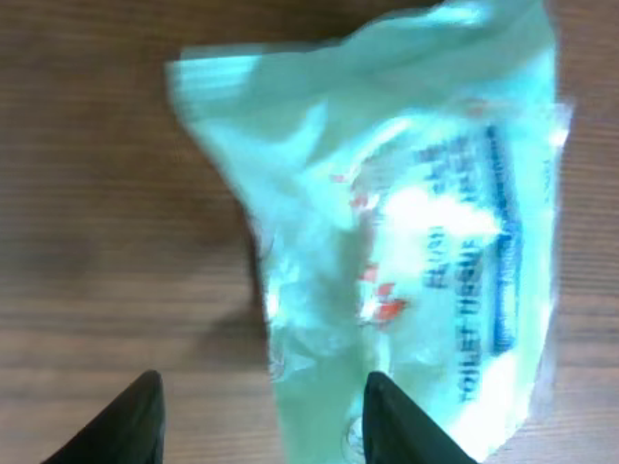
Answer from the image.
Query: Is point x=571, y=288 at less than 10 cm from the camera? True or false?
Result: False
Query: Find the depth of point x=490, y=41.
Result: About 9.5 cm.
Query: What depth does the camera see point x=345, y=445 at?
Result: Looks like 10.7 cm.
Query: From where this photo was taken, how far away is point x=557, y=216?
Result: Somewhere near 13.9 cm.
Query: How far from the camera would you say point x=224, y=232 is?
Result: Depth: 11.0 cm.
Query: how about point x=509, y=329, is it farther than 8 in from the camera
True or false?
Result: False
